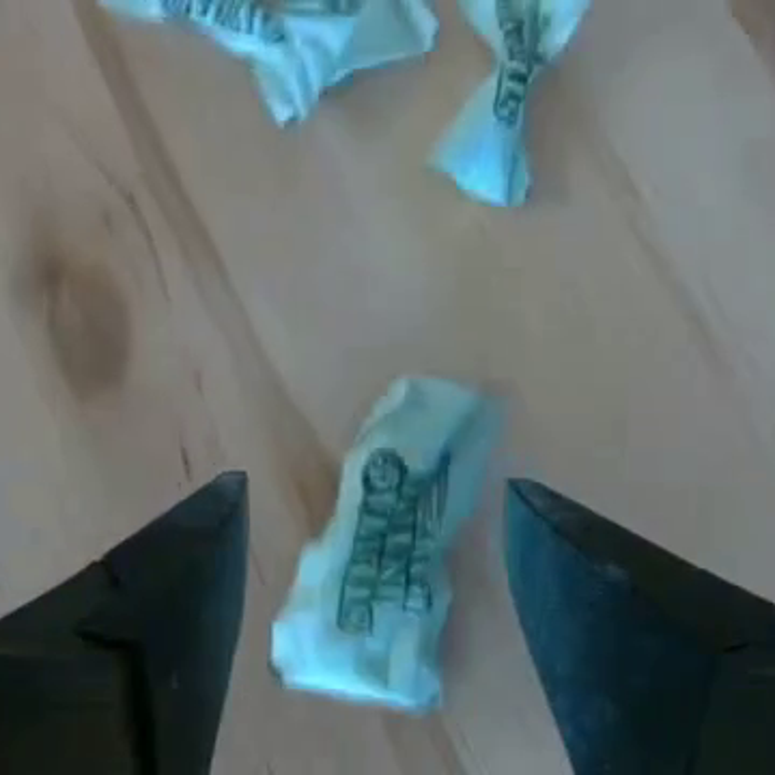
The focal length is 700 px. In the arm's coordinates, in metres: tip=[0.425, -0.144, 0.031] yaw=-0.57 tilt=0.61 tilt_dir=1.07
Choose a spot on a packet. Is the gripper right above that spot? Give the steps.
Packet: pixel (364, 614)
Where the gripper would land: (383, 526)
Offset right in the image ≈ -0.003 m
Offset up in the image ≈ -0.015 m
Image right, in the arm's axes = (cos(yaw), sin(yaw)) = (cos(-0.57), sin(-0.57)) = (0.842, -0.540)
Image up, in the arm's axes = (-sin(yaw), cos(yaw)) = (0.540, 0.842)
Move = offset right * image right + offset up * image up = -0.003 * (0.842, -0.540) + (-0.015) * (0.540, 0.842) = (-0.011, -0.011) m
Target = tip + move = (0.425, -0.144) + (-0.011, -0.011) = (0.414, -0.155) m
Length of the move = sqrt((-0.011)^2 + (-0.011)^2) = 0.016 m
Lined up (within 0.02 m)? 0.016 < 0.02, so yes
